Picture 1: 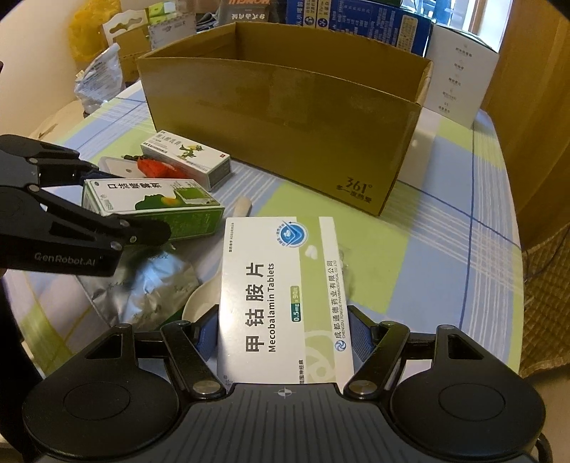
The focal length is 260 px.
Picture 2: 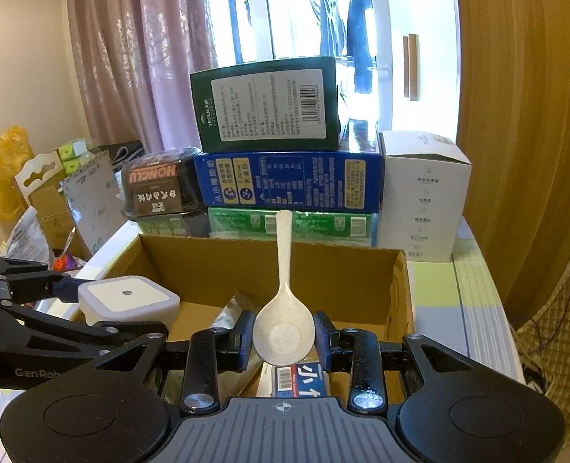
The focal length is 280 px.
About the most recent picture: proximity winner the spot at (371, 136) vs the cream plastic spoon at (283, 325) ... cream plastic spoon at (283, 325)
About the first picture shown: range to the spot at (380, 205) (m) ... 0.250
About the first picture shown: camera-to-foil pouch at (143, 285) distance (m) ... 0.161
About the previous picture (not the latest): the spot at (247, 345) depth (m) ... 0.118
